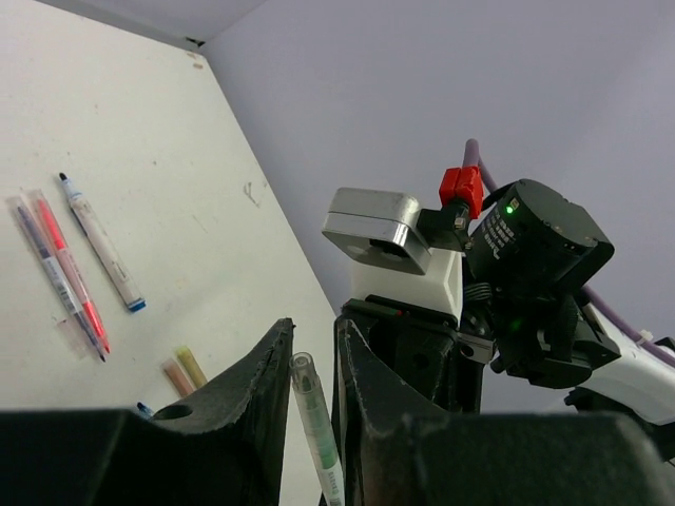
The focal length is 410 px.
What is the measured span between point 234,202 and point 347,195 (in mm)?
480

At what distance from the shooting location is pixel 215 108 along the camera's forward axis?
697mm

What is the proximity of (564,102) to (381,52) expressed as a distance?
320 mm

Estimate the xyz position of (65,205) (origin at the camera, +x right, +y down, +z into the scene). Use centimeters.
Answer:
(-24.6, -4.5, 36.0)

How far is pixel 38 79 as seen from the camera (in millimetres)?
385

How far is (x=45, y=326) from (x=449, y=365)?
297mm

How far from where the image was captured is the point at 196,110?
2.082 feet

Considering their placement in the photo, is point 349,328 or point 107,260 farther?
point 107,260

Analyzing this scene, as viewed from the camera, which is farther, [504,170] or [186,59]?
[504,170]

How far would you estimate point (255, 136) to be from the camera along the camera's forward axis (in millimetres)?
802

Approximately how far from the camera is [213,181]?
597mm

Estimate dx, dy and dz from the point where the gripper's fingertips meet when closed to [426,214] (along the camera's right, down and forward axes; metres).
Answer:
(0.043, -0.042, 0.023)

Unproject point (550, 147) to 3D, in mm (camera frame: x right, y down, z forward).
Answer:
(351, -186, 695)

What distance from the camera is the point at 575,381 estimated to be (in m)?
0.266

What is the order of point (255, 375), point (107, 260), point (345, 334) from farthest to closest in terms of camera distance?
point (107, 260), point (345, 334), point (255, 375)

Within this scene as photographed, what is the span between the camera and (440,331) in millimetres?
183

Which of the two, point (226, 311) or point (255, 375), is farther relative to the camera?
point (226, 311)

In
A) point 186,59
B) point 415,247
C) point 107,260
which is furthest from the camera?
point 186,59

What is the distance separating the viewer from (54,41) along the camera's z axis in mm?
421

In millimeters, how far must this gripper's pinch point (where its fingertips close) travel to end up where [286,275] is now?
552

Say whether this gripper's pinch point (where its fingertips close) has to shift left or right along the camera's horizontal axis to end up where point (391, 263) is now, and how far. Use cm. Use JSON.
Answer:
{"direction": "right", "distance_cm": 3.0}

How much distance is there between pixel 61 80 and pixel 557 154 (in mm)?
708

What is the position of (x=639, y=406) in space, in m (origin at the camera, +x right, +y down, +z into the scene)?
(0.252, 0.128, 0.347)

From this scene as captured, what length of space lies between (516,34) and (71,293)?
720 millimetres

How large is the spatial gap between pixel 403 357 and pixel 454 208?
2.73 inches

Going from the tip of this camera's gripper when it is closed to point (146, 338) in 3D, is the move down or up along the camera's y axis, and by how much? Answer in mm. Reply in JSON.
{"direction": "down", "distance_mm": 53}

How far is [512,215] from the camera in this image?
22.8cm
